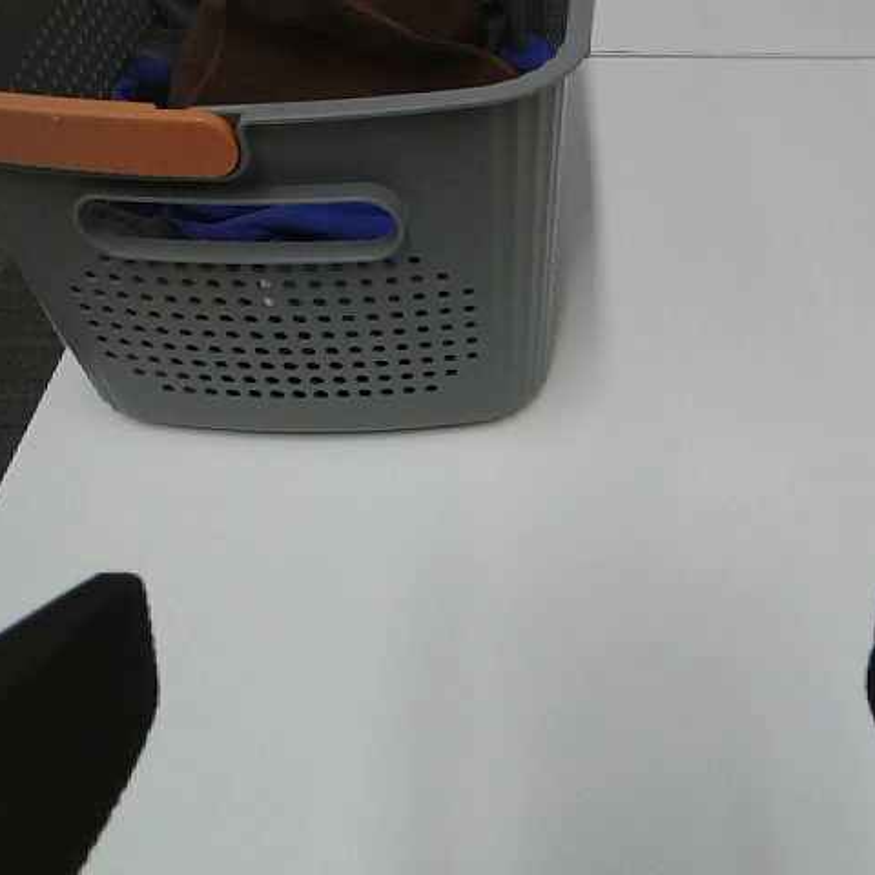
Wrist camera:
How far should you strafe to line up with the grey basket located at (338, 345) in inches?
2.9 left

How far does the hand need to go straight ahead to be even with the grey basket located at (338, 345) in inches?
10.9

